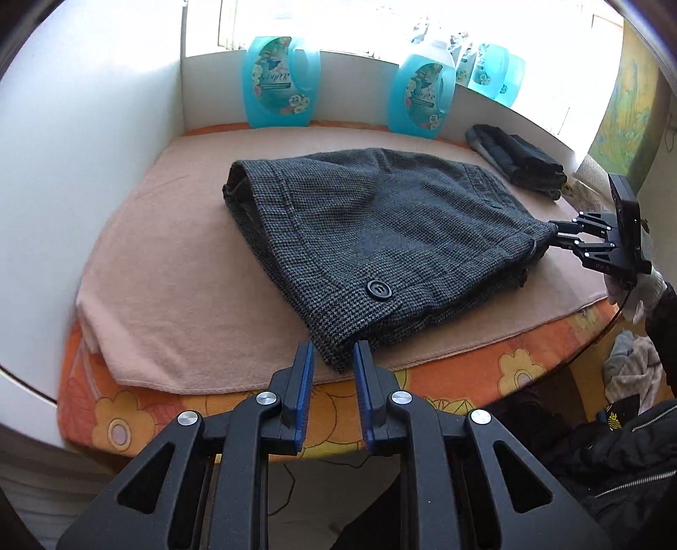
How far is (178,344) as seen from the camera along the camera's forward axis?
0.16 meters

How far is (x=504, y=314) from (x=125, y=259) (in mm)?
384

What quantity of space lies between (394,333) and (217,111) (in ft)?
1.99

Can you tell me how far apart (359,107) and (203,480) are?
0.69 meters

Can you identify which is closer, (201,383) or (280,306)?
(201,383)

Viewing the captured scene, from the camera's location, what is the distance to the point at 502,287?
23.0 cm

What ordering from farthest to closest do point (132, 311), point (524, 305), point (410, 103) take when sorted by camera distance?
point (410, 103) → point (524, 305) → point (132, 311)

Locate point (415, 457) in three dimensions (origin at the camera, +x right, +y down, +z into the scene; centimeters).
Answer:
(2.0, 4.3, 5.1)

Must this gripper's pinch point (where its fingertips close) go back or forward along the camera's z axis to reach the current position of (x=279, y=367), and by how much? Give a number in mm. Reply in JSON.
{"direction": "forward", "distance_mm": 33}

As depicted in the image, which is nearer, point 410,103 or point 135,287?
point 135,287

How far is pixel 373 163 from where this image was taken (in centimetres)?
31.8

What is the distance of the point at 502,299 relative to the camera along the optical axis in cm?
22.9

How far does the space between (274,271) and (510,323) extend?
0.23m

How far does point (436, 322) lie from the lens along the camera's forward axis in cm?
19.3

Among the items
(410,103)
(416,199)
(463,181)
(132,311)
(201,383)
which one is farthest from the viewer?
(410,103)

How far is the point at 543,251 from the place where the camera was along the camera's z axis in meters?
0.27

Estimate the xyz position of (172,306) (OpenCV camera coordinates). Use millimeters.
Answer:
(-130, 20, 181)

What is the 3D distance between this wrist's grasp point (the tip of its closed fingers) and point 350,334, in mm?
19

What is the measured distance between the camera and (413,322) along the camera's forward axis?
0.18 meters

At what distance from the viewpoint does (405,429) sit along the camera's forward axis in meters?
0.07

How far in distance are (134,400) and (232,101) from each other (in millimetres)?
599

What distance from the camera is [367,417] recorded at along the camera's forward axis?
7.0 centimetres

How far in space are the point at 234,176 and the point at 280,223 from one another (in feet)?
0.35

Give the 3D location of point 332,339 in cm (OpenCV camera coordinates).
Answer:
(0.0, 3.3, 14.8)

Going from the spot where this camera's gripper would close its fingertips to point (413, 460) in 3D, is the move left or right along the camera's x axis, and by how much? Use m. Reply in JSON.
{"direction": "right", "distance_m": 0.020}

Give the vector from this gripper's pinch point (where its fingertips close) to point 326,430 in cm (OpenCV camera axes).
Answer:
(-0.4, 5.7, 1.1)

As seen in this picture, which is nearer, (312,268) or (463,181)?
(312,268)
